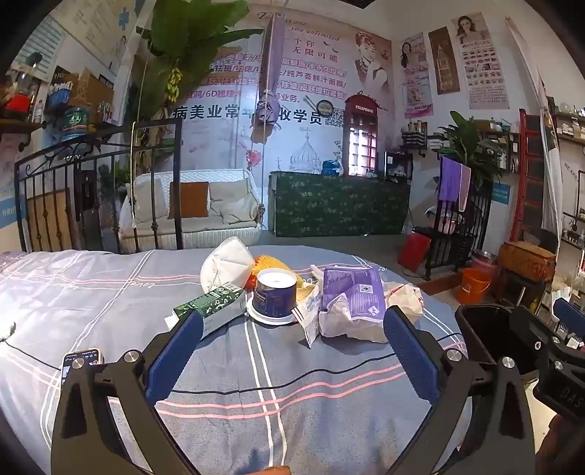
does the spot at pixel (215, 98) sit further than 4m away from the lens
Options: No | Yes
No
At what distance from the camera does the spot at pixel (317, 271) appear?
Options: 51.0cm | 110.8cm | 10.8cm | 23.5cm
51.0cm
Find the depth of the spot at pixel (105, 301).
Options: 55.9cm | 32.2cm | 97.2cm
32.2cm
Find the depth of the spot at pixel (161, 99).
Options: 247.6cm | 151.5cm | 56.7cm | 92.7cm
151.5cm
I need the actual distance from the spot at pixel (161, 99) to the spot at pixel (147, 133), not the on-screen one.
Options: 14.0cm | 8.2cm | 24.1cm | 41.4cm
41.4cm
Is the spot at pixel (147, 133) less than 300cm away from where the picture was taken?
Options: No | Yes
Yes
